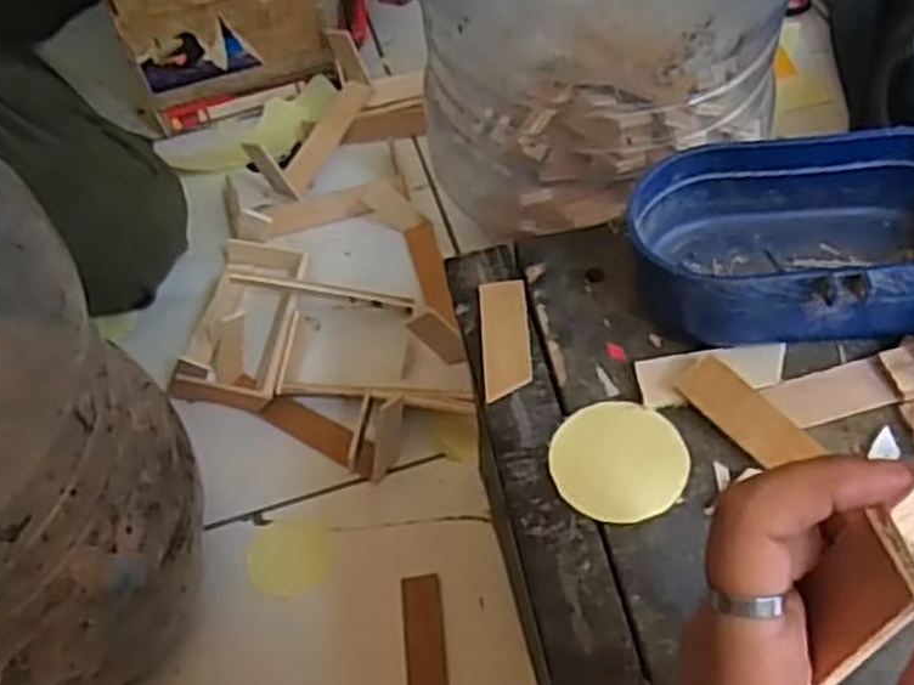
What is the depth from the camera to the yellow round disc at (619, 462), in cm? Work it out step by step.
Edges: (547, 462), (691, 462)
True size parallel to the image plane ~ 5.8 cm
Size in pixels = 691 - 547 = 144 px
Focal length ~ 910 px
Depth = focal length * true size / size in pixels = 910 * 5.8 / 144 = 36.7 cm
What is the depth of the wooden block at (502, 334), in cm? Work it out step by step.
Edges: (503, 280), (508, 395)
True size parallel to the image plane ~ 5.1 cm
Size in pixels = sqrt((508 - 503)**2 + (395 - 280)**2) = 115 px
Depth = focal length * true size / size in pixels = 910 * 5.1 / 115 = 40.4 cm
